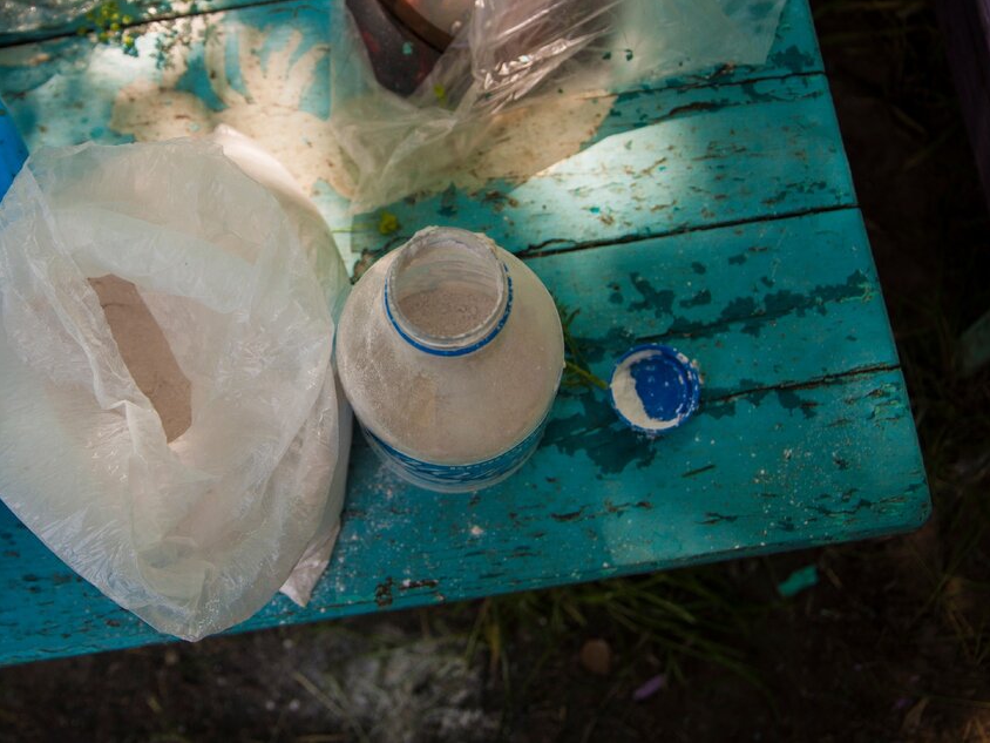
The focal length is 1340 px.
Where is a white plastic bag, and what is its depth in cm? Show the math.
Pixel: (97, 411)
Opposite edges: (85, 149), (232, 622)
Size in pixels = √((232 − 85)² + (622 − 149)²) = 495 px
Real size ≈ 26.4 cm
Depth = focal length × real size ÷ size in pixels = 1340 × 26.4 ÷ 495 = 71.5 cm
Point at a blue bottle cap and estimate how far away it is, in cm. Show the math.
Pixel: (655, 389)
Opposite edges: (614, 375), (696, 404)
Size in pixels = √((696 − 614)² + (404 − 375)²) = 87 px
Real size ≈ 5.3 cm
Depth = focal length × real size ÷ size in pixels = 1340 × 5.3 ÷ 87 = 81.6 cm
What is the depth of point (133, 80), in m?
0.877
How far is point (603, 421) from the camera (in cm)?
81.8
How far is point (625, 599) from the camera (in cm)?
110.5
